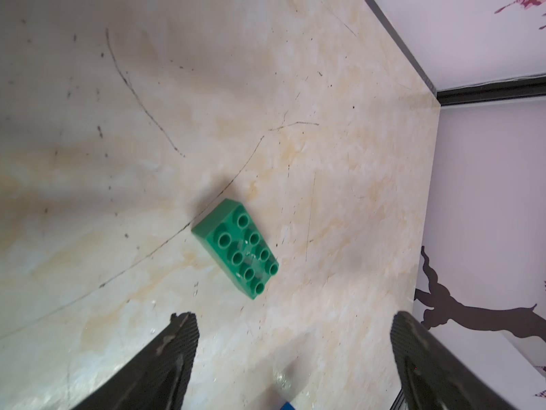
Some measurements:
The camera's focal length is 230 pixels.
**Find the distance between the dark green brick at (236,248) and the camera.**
around 5.9 inches

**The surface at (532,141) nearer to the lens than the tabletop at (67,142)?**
nope

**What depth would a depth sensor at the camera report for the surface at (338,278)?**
around 11.5 inches

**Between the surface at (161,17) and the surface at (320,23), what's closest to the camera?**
the surface at (161,17)

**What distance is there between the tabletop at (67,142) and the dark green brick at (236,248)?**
around 3.7 inches

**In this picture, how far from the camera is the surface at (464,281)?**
around 21.8 inches

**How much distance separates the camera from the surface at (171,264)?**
around 5.8 inches

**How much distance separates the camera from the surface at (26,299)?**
around 4.2 inches

